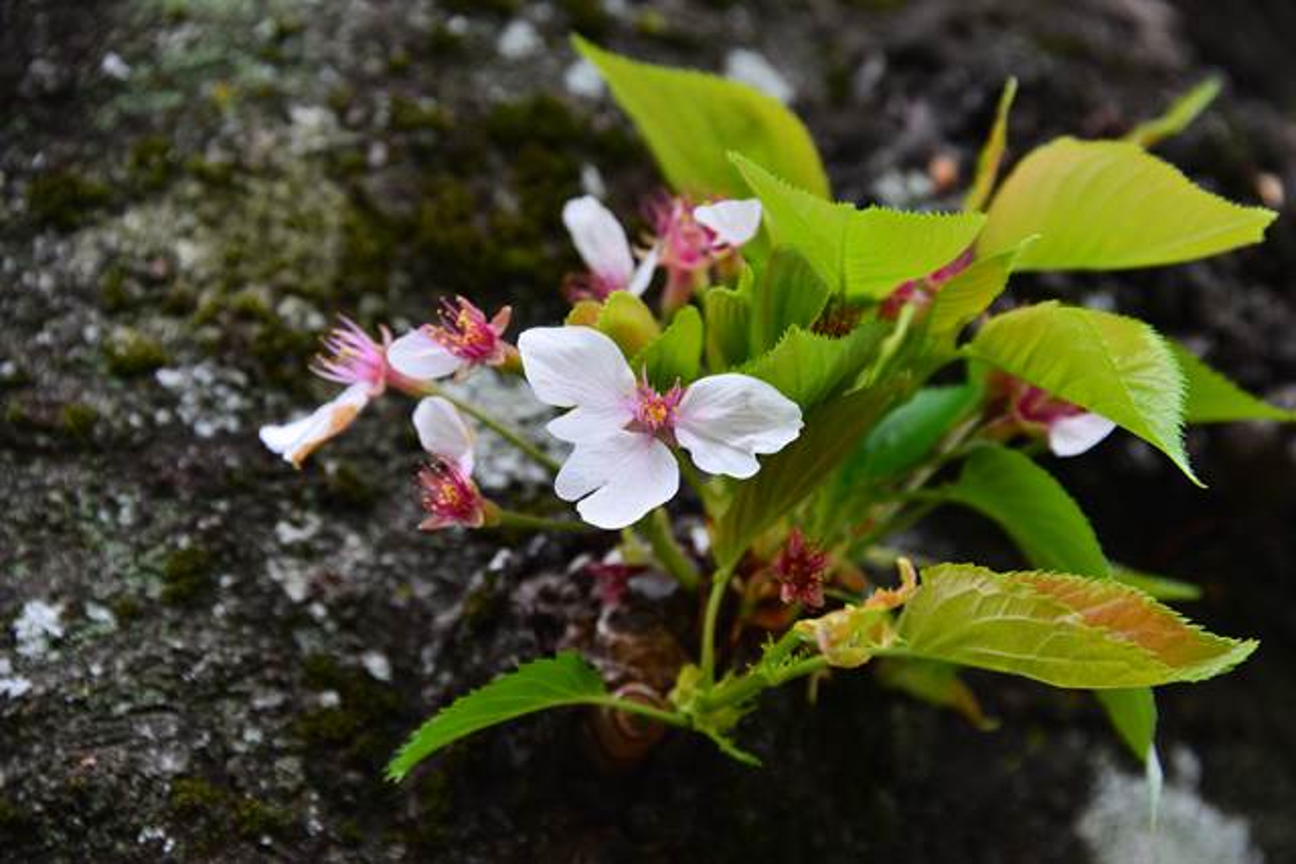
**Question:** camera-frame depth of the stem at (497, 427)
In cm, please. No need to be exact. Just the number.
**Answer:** 29

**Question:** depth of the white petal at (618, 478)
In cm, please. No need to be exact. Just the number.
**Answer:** 26

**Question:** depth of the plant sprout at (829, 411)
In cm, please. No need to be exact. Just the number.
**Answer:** 27

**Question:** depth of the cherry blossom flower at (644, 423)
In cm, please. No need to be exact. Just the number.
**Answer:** 26

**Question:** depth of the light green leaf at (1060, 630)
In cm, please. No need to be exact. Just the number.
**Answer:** 25

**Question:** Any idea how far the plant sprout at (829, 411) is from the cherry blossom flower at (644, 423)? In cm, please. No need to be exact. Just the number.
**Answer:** 3

